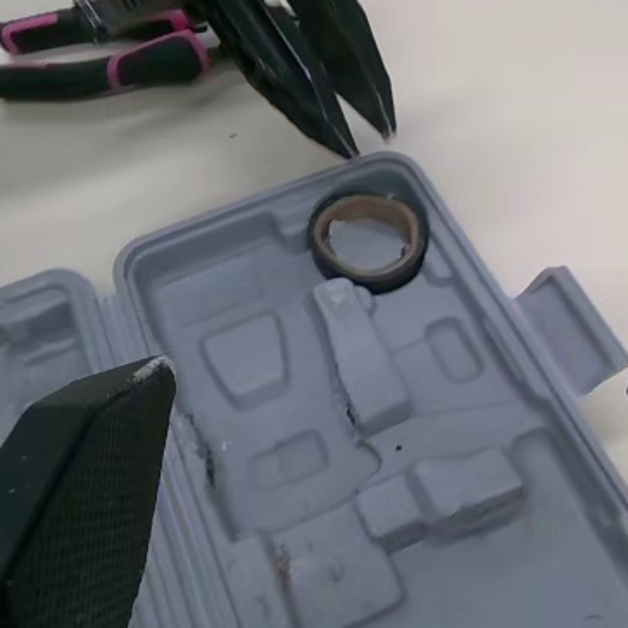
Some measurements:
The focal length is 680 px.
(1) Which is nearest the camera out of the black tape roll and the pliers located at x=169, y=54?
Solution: the black tape roll
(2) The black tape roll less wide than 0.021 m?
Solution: no
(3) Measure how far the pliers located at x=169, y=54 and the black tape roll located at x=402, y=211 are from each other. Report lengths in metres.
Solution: 0.14 m
